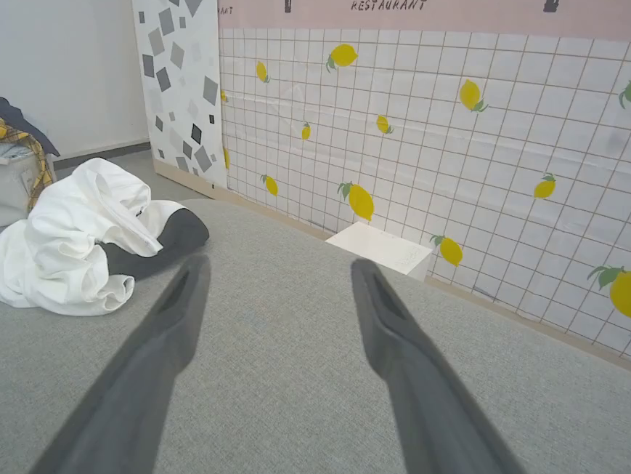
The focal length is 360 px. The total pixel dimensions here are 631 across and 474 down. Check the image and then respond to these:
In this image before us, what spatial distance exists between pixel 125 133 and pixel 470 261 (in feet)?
5.723

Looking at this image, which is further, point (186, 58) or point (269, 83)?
point (186, 58)

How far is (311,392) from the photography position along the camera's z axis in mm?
255

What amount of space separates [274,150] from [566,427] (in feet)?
3.106

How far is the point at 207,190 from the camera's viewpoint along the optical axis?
1343mm

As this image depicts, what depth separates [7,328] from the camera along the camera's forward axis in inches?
10.88

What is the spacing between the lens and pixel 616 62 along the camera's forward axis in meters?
0.582

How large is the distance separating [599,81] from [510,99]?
12.6cm

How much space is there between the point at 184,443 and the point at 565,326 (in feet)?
2.586

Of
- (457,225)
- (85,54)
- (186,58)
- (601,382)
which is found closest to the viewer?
(601,382)

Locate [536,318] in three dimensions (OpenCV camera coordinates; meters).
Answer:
(0.444, 0.166, 0.787)

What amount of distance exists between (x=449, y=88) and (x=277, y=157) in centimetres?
51.3

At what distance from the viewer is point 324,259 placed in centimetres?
42.0

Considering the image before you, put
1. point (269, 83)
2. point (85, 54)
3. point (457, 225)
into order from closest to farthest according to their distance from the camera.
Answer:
point (457, 225) < point (269, 83) < point (85, 54)

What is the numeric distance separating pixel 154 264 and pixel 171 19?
1.136 metres

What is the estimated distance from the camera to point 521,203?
731 millimetres

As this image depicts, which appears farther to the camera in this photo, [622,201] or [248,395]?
[622,201]

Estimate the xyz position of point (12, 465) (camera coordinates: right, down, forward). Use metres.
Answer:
(-0.179, 0.137, 0.185)

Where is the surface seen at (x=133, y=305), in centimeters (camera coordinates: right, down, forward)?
(-17.1, 6.5, 31.7)

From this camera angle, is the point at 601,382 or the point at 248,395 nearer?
the point at 248,395

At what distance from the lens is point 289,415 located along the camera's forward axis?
0.780 ft

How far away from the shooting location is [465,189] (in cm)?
78.7

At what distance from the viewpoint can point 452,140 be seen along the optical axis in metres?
0.766
